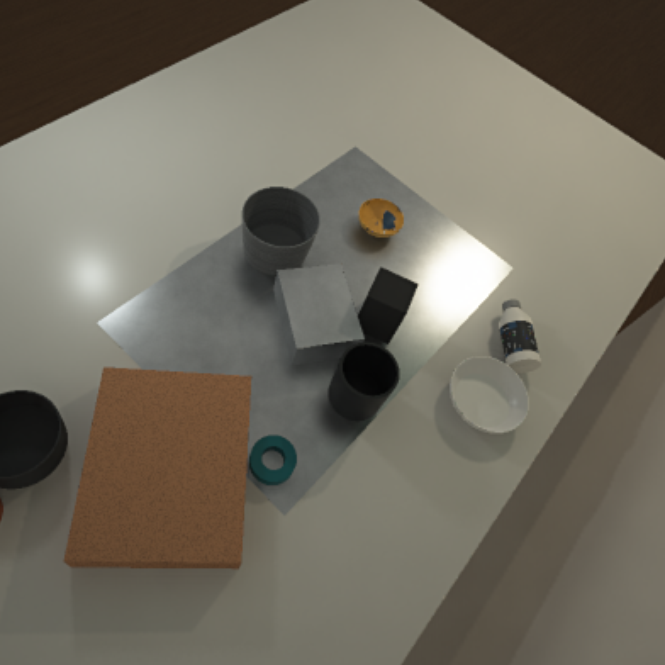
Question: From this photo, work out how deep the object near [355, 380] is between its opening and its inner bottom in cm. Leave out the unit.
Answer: 8.1

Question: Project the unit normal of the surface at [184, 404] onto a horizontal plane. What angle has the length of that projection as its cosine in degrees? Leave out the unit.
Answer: 90

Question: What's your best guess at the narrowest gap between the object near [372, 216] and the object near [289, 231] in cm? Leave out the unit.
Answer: 9.9

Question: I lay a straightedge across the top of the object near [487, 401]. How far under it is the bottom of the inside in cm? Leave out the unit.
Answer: 2.8

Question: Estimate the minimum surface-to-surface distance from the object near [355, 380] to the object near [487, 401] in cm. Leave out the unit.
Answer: 10.0

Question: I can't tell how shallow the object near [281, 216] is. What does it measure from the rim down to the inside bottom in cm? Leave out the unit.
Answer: 8.5

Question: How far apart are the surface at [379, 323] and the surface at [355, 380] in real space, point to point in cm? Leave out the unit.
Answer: 9.6

